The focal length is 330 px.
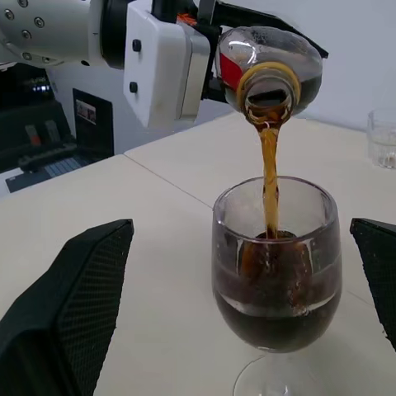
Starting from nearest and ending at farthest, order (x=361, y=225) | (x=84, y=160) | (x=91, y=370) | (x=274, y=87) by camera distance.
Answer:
(x=91, y=370) → (x=361, y=225) → (x=274, y=87) → (x=84, y=160)

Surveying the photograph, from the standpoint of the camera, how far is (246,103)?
0.143m

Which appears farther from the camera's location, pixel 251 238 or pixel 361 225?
pixel 251 238

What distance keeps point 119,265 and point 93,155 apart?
0.897 m

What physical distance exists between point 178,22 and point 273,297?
12.6 centimetres

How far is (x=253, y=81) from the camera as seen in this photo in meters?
0.137

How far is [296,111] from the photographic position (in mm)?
151

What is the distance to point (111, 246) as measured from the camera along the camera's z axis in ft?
0.273

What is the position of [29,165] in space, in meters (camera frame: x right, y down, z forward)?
(-0.479, -0.093, 0.933)

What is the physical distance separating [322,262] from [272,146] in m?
0.057

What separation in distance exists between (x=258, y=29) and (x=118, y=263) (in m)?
0.122

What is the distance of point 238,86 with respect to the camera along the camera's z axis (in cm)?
14.5

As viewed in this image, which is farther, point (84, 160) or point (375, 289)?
point (84, 160)

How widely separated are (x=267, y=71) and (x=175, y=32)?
0.041 m

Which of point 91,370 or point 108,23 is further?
point 108,23

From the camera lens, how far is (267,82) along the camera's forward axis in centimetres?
13.6

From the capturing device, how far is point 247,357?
0.265m

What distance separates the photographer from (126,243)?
0.313ft

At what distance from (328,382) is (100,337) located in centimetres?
22.9

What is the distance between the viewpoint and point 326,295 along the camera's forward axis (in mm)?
147

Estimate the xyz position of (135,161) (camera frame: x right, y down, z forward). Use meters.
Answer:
(-0.122, -0.070, 0.638)

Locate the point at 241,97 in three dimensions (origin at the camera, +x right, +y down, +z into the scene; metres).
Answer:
(0.019, -0.045, 0.144)

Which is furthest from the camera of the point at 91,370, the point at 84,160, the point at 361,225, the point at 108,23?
the point at 84,160
